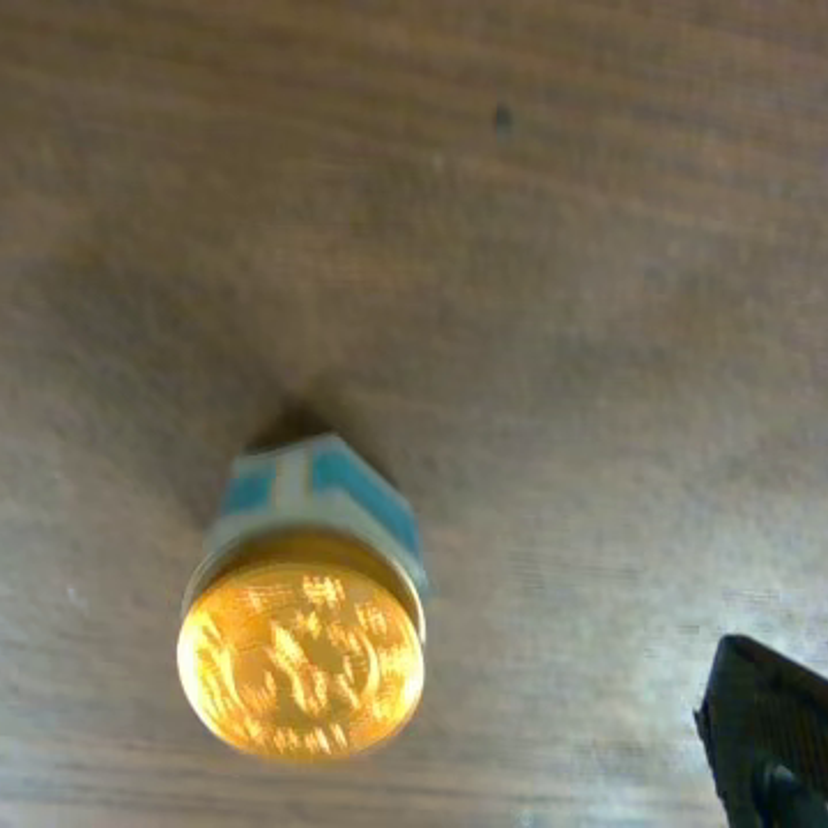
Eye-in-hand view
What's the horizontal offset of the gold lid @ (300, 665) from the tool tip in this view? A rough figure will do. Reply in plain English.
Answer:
My estimate is 8 mm to the left.
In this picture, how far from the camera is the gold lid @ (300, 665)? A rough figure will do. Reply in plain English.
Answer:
It's about 118 mm away.
